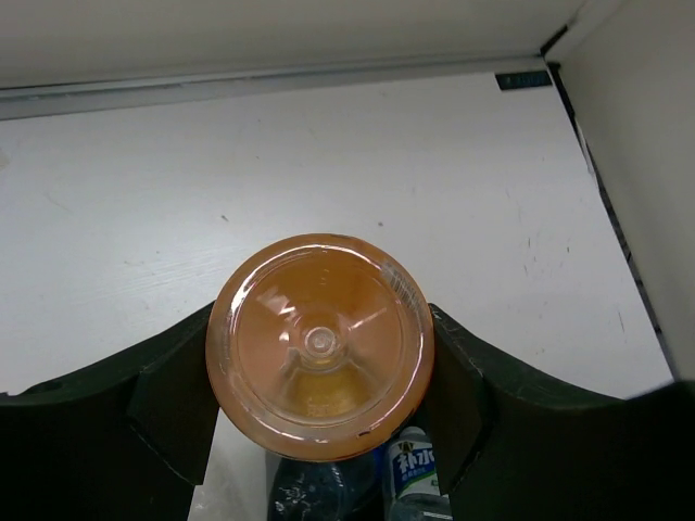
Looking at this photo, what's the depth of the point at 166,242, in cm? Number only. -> 51.1
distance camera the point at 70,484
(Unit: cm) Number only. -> 6.4
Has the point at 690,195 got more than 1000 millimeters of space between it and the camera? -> Nope.
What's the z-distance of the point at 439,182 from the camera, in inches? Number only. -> 24.5
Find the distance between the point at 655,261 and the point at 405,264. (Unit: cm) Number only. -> 45.7
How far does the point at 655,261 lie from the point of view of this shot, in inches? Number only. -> 27.8
